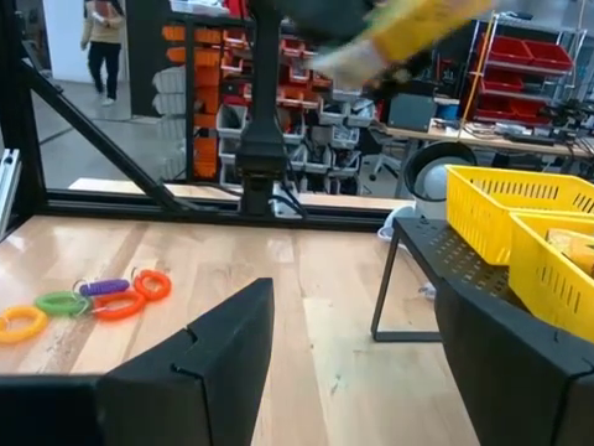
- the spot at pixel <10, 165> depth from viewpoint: 0.613 meters
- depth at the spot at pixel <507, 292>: 0.290 meters
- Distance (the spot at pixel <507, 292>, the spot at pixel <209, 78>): 2.494 meters
